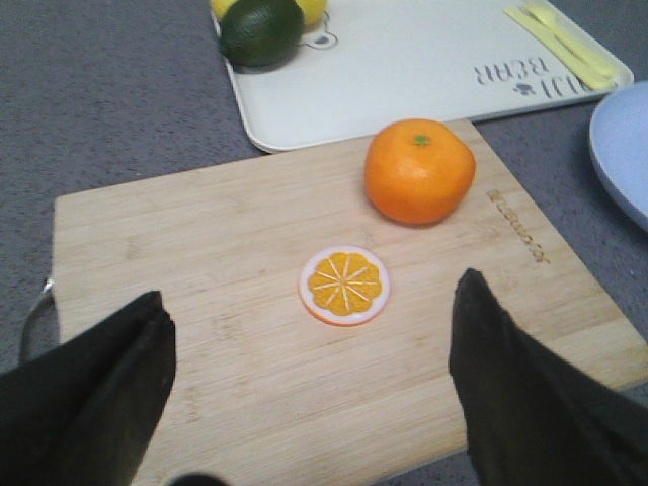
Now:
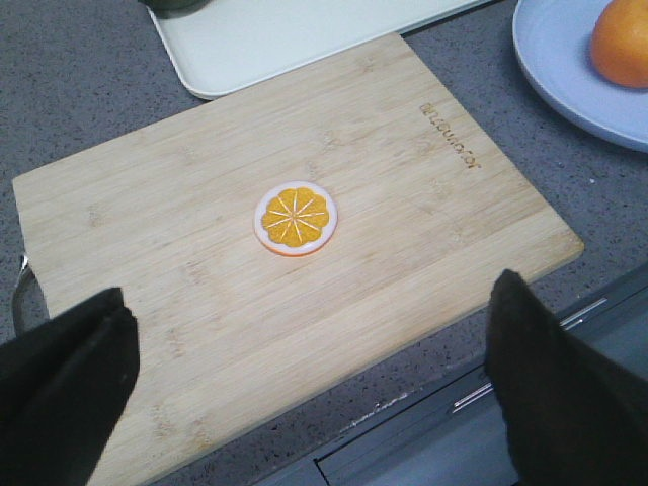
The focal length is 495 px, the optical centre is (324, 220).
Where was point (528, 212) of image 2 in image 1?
[600, 319]
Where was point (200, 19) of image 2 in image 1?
[272, 79]
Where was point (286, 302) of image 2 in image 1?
[323, 376]
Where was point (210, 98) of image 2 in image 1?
[272, 151]
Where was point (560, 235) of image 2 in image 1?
[636, 350]
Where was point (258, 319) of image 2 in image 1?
[290, 390]
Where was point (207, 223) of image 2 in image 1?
[249, 274]
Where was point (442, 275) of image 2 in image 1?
hidden
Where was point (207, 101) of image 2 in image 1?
[268, 154]
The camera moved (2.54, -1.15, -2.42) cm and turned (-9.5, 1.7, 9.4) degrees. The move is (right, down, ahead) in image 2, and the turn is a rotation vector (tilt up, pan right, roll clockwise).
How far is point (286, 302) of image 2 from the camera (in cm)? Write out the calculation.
Same point in image 1: (323, 376)
Lens distortion: small
Without the rotation = (323, 376) rotated by (9.5, -1.7, -9.4) degrees = (327, 289)
Parallax in x = 327 - 286 = 41 px
Pixels from centre = 327 - 324 = 3 px
Depth = (focal length * move right - pixels from centre * move ahead) / parallax = (495 * 2.54 - 3 * (-2.42)) / 41 = (1257.3 - (-7.26)) / 41 = 1264.56 / 41 = 30.8 cm
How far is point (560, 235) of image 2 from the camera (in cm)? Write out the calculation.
Same point in image 1: (636, 350)
Lens distortion: small
Without the rotation = (636, 350) rotated by (9.5, -1.7, -9.4) degrees = (620, 215)
Parallax in x = 620 - 560 = 60 px
Pixels from centre = 620 - 324 = 296 px
Depth = (focal length * move right - pixels from centre * move ahead) / parallax = (495 * 2.54 - 296 * (-2.42)) / 60 = (1257.3 - (-716.32)) / 60 = 1973.62 / 60 = 32.9 cm
